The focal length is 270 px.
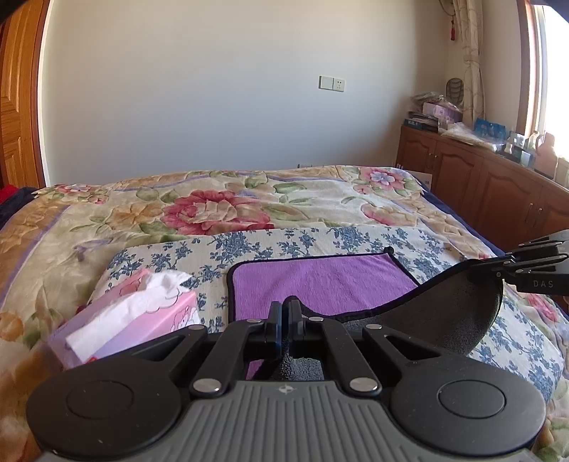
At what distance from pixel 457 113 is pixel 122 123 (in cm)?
215.6

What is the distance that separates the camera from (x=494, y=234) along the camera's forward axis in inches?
41.63

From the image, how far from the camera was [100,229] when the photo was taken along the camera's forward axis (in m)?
0.514

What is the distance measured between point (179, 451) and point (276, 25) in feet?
5.795

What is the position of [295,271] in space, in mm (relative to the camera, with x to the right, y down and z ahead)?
(13, 39, 403)

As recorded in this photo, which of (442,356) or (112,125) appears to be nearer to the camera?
(442,356)

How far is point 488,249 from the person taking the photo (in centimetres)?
58.3

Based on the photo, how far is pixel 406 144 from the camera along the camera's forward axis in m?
1.677

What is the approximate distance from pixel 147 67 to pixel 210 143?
25.46 inches

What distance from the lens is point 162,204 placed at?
651 millimetres

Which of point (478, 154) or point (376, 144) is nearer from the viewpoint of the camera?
point (478, 154)

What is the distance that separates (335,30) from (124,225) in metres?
1.646

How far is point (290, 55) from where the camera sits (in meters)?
1.292

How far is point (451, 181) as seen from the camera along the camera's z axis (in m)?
1.320

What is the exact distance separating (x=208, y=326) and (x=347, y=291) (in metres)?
0.195

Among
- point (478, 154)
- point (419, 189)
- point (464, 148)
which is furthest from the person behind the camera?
point (464, 148)

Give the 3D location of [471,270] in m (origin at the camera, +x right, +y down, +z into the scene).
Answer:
(0.190, 0.025, 0.224)

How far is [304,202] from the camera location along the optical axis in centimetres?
73.7

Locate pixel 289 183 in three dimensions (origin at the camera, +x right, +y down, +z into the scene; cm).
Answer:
(0.7, -20.0, 82.6)

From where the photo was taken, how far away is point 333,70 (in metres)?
1.395

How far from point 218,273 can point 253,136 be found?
134.1 cm

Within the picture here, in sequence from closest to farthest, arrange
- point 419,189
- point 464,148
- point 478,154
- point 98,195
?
point 98,195 → point 419,189 → point 478,154 → point 464,148

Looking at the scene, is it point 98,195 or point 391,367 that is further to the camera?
point 98,195
